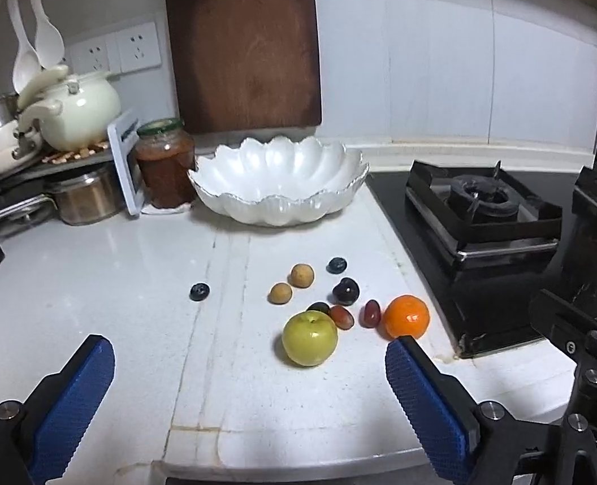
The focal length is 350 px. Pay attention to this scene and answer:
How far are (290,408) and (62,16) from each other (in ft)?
2.538

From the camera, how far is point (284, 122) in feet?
2.028

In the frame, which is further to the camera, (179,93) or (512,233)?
(179,93)

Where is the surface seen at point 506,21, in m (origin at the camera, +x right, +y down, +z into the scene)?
(0.475, -0.469, 0.543)

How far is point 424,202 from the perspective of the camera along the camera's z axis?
491 mm

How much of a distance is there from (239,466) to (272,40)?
611 millimetres

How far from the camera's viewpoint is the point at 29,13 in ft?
1.257

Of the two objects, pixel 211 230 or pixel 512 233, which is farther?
pixel 211 230

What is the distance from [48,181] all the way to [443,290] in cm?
61.9

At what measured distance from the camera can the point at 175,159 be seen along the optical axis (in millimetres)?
519

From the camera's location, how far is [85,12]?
47.3cm

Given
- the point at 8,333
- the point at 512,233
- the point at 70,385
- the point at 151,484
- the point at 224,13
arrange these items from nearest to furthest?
the point at 70,385 < the point at 151,484 < the point at 8,333 < the point at 512,233 < the point at 224,13

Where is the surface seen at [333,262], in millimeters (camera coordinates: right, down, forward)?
(41, 23, 408)

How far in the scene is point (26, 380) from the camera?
0.835 ft

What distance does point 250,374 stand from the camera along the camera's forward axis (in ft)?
0.944

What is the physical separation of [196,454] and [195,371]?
8.4cm

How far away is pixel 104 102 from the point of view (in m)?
0.487

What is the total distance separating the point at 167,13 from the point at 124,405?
60.8 cm

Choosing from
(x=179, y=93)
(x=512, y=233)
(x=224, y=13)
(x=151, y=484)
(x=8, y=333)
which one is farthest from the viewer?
(x=179, y=93)

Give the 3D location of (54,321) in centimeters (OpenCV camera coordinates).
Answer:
(-28.7, 9.7, 33.2)

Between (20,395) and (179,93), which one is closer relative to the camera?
(20,395)

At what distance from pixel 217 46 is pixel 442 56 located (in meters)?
0.443

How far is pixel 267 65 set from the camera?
56.1 cm
